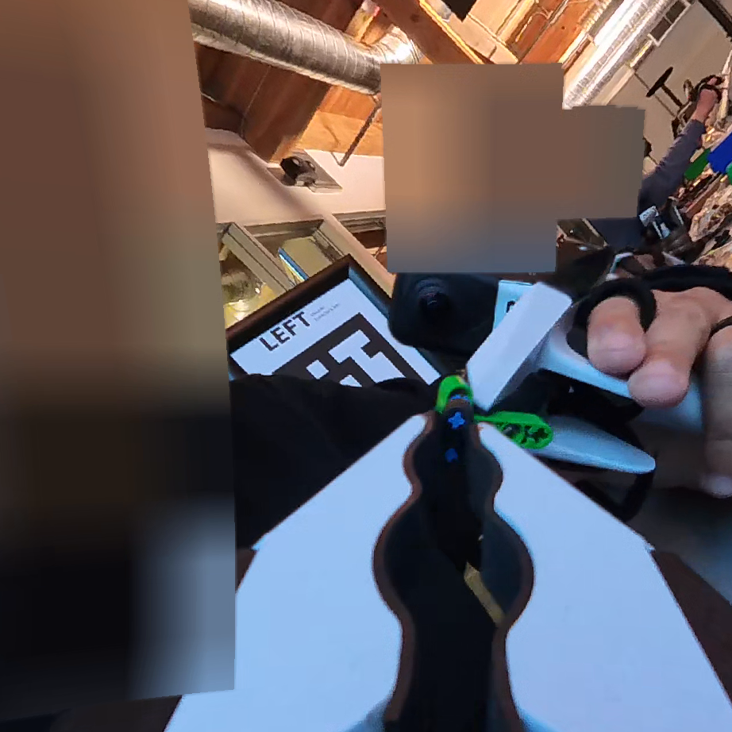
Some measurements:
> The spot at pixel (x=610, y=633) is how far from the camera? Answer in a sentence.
I'd estimate 2.8 in.
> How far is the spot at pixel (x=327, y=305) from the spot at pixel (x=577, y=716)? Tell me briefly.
About 31.3 in.
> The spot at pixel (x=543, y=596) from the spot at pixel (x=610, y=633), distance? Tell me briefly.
About 0.4 in, straight-line.
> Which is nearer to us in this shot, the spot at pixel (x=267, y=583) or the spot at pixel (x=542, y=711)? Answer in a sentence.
The spot at pixel (x=542, y=711) is closer to the camera.
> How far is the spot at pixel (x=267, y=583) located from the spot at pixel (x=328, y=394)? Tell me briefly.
Looks like 14.9 in.
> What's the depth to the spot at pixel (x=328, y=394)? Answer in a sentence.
I'd say 18.4 in.
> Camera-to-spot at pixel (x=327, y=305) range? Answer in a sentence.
It's roughly 33.3 in from the lens.
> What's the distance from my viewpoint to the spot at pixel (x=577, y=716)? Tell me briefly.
2.4 in.
